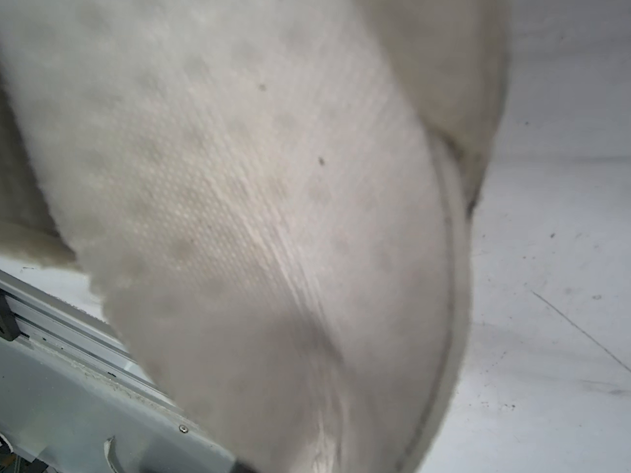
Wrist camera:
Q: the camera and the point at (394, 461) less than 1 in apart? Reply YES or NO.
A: NO.
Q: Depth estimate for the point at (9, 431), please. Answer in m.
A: 0.524 m.
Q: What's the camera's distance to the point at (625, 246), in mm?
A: 113 mm.
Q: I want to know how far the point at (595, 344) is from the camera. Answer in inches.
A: 5.2 in.
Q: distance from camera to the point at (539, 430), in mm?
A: 162 mm.
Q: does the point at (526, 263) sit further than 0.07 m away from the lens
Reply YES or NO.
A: YES.
